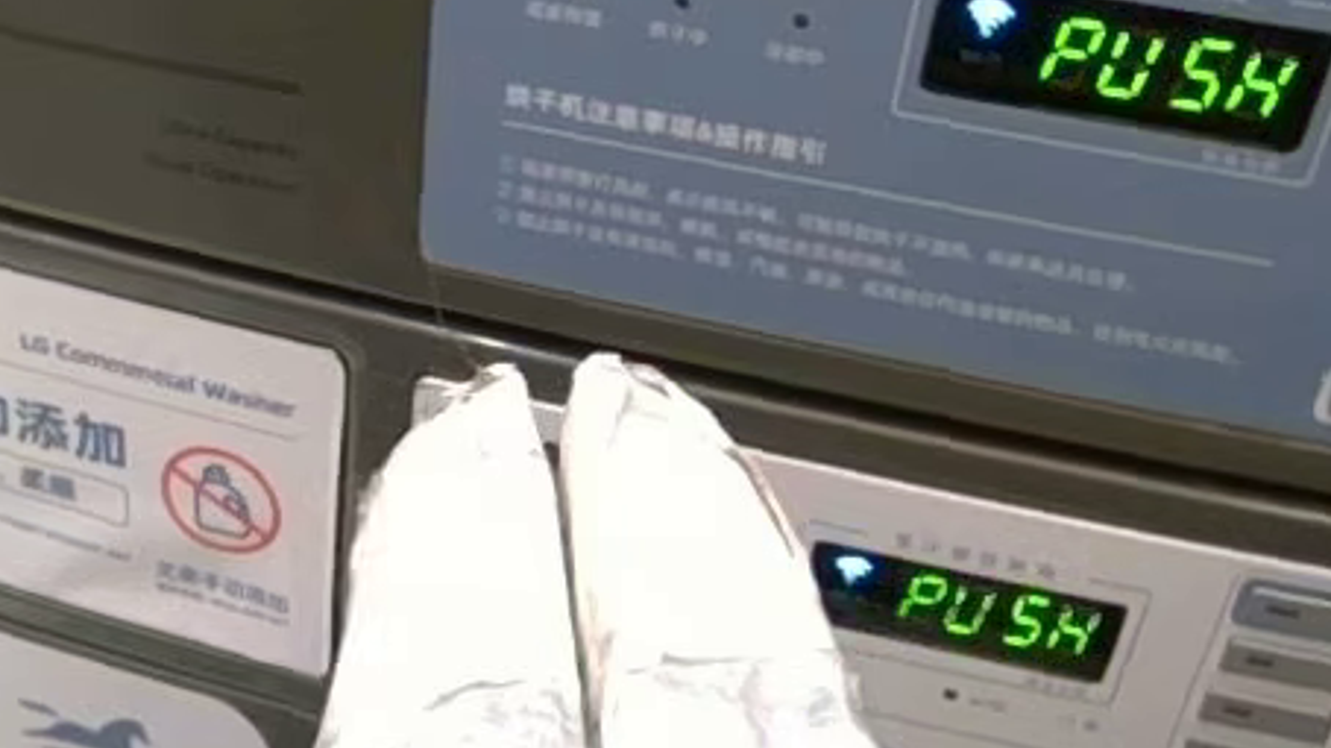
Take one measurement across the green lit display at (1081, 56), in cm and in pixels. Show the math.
True size: about 7.1 cm
Endpoints: (927, 32), (1324, 96)
Size in the image = sqrt((1324 - 927)^2 + (96 - 32)^2) = 402 px
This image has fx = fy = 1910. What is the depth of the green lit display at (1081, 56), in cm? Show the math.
Depth = focal length * true size / size in the image = 1910 * 7.1 / 402 = 33.7 cm
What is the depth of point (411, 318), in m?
0.431
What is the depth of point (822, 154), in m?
0.373
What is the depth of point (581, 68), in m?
0.379
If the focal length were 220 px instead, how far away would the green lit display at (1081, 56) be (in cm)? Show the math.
Depth = focal length * true size / size in the image = 220 * 7.1 / 402 = 3.9 cm
